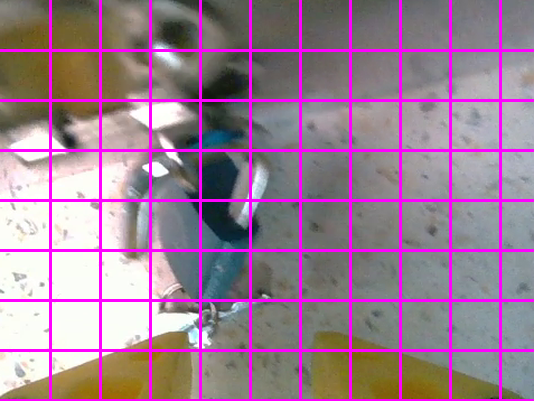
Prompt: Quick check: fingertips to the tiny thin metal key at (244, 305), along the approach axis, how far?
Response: 1.4 centimetres

